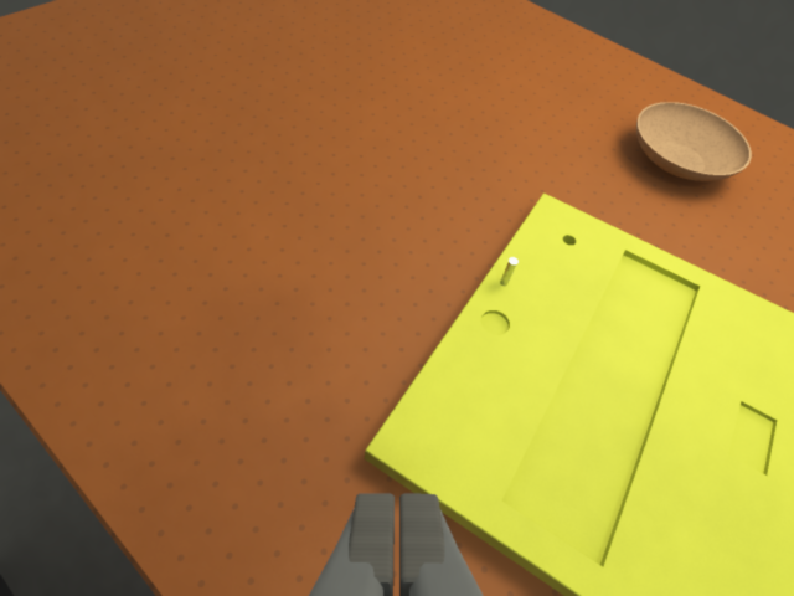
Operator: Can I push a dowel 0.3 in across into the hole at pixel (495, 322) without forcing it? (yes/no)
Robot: Yes.
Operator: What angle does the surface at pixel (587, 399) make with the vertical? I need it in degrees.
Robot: 90
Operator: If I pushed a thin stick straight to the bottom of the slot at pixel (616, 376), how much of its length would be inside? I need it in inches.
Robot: 0.2
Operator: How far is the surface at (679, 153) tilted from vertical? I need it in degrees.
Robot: 90
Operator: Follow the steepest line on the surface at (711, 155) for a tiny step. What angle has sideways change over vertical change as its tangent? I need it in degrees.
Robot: 59
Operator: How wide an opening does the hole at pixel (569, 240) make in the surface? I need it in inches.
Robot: 0.3
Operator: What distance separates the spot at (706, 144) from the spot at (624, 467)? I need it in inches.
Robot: 11.1
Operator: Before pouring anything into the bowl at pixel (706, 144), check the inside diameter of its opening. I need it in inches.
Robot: 3.1
